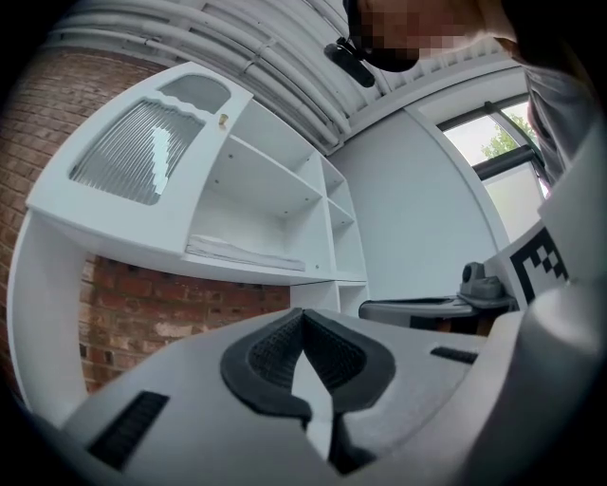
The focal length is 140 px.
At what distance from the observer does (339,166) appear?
1.419m

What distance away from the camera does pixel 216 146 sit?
24.4 cm

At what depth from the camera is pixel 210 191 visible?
0.462 metres

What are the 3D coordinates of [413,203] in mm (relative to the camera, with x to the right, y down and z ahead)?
(766, -265, 827)

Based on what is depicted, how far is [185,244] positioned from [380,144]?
1596 millimetres

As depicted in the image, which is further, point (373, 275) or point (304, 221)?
point (373, 275)

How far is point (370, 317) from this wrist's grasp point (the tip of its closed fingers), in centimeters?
8.8

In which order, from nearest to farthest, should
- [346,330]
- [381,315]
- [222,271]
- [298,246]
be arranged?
[346,330] < [381,315] < [222,271] < [298,246]

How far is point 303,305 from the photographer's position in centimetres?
50.8

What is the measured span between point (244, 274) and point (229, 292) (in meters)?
0.267

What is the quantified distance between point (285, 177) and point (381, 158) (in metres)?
1.115

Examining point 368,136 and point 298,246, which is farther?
point 368,136

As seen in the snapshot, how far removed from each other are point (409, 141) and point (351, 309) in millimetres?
1387

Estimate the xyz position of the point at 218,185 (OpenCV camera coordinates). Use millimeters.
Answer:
(-298, -201, 450)

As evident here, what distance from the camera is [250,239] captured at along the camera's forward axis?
541 millimetres

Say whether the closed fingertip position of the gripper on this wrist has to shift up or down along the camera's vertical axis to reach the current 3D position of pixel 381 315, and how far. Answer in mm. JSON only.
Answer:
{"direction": "down", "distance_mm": 29}

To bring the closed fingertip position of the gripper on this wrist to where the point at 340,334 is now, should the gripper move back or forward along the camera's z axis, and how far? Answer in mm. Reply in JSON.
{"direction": "back", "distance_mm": 42}

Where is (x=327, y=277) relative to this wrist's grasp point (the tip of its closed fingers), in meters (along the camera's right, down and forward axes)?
(0.069, 0.054, 0.308)

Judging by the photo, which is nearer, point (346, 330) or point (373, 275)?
point (346, 330)

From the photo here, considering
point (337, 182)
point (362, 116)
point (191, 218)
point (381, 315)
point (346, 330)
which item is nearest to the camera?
point (346, 330)

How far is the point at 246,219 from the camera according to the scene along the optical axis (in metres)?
0.550

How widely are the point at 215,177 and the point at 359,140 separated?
5.021 feet

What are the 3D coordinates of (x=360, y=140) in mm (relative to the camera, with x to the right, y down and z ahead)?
(630, -1096, 1283)

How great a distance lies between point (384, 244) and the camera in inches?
36.12

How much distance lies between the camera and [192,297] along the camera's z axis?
0.389 meters

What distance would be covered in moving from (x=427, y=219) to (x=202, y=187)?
111.2 centimetres

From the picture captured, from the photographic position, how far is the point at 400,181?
0.916 m
